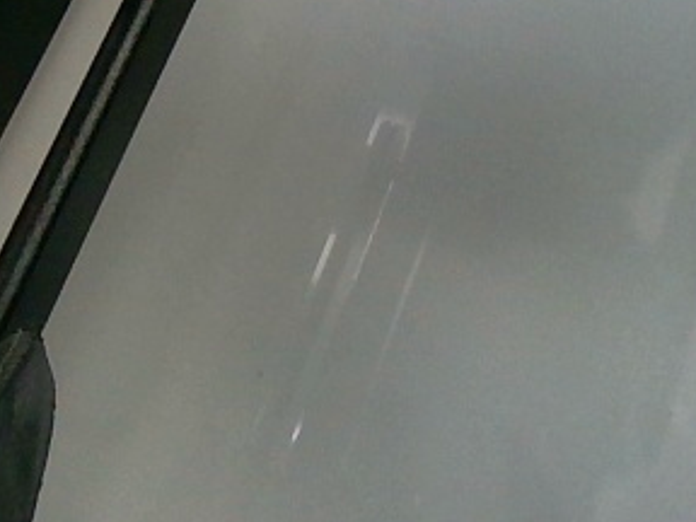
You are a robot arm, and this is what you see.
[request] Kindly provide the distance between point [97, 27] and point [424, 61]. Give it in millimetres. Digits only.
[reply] 175
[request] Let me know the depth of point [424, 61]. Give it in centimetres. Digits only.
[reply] 34.3
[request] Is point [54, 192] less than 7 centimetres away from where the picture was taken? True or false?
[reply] false
